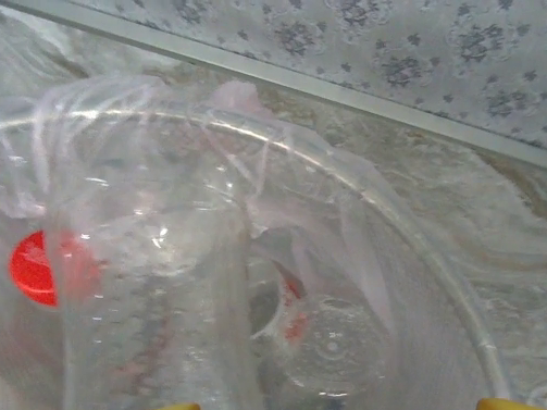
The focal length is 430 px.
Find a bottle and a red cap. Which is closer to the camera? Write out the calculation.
Bottle: at (327, 372), depth ≈ 20.0 cm
Red cap: at (30, 271), depth ≈ 16.2 cm
Compare the depths: 16.2 < 20.0
Answer: red cap
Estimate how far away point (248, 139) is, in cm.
14.7
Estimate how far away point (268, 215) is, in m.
0.163
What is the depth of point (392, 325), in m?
0.195
